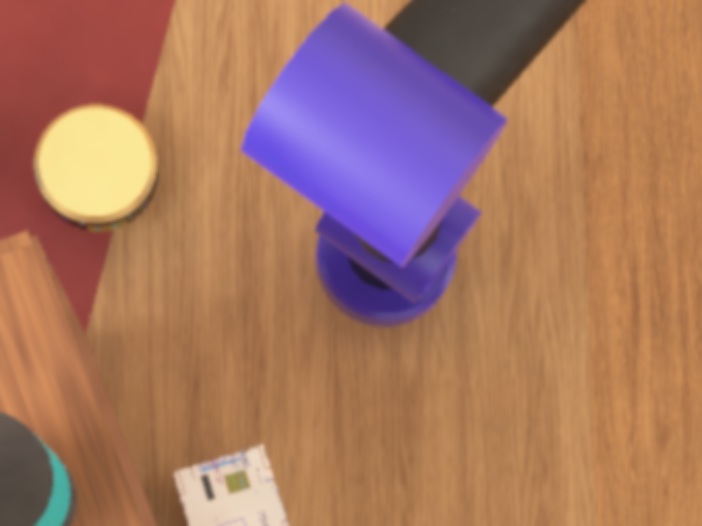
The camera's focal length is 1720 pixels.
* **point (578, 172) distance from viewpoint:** 1.3 metres
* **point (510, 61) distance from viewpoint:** 0.7 metres
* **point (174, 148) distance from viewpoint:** 1.2 metres
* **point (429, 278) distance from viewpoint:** 1.1 metres
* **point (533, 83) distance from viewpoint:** 1.3 metres
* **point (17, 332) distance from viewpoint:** 0.9 metres
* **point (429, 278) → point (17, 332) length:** 0.3 metres
